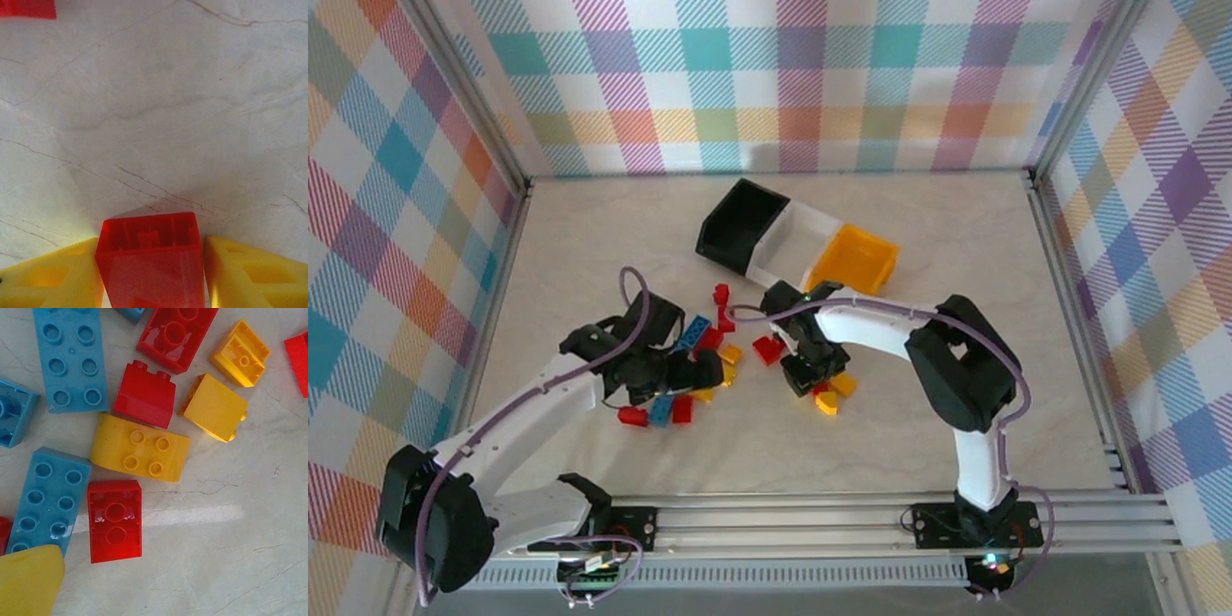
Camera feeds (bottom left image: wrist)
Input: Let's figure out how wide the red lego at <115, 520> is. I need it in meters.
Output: Just about 0.031 m.
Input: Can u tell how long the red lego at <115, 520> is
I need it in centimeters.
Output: 5.1 cm end to end.
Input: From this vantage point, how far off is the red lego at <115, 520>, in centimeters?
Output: Roughly 15.6 cm.
